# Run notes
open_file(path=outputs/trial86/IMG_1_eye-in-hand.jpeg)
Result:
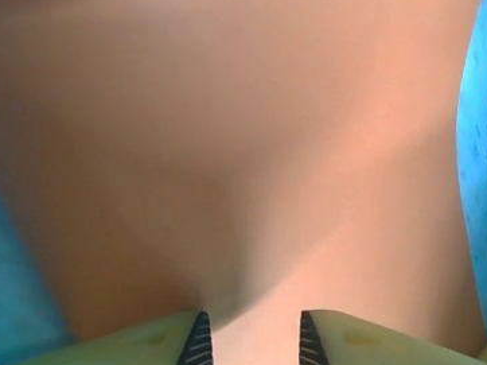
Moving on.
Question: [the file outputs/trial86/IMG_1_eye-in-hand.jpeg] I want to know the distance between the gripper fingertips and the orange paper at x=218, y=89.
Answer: About 4.4 cm

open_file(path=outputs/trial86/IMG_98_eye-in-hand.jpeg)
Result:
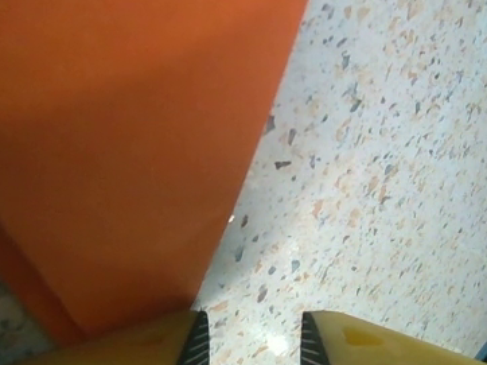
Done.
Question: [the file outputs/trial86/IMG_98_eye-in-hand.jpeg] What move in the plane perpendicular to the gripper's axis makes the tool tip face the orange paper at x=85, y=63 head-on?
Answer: Left by 1.9 cm; up by 5.4 cm

